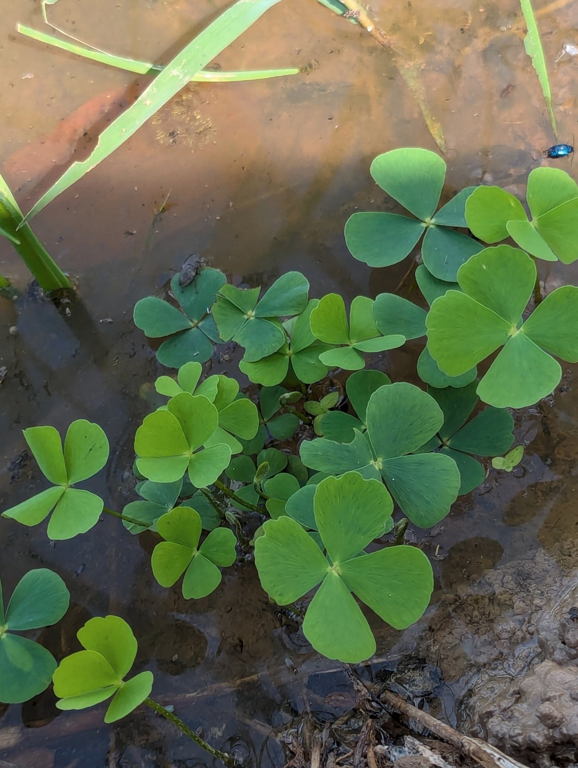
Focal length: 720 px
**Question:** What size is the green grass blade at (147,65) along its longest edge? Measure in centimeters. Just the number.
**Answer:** 6.9

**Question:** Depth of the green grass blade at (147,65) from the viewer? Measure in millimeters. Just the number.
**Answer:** 175

